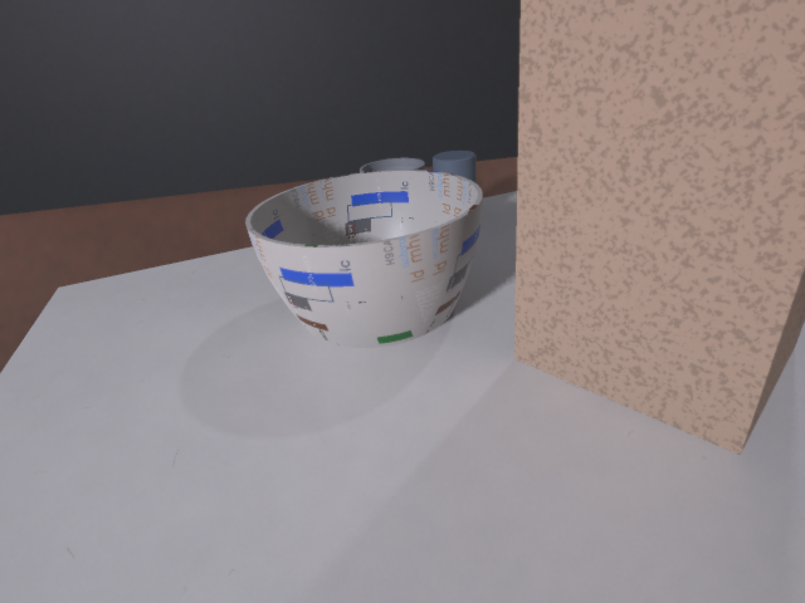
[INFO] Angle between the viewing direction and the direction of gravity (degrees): 61
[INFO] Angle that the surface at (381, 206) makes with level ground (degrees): 79
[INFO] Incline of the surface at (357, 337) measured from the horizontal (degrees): 67
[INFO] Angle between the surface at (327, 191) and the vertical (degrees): 4
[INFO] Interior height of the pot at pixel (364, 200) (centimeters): 5.6
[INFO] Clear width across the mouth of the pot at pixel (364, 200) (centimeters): 11.0
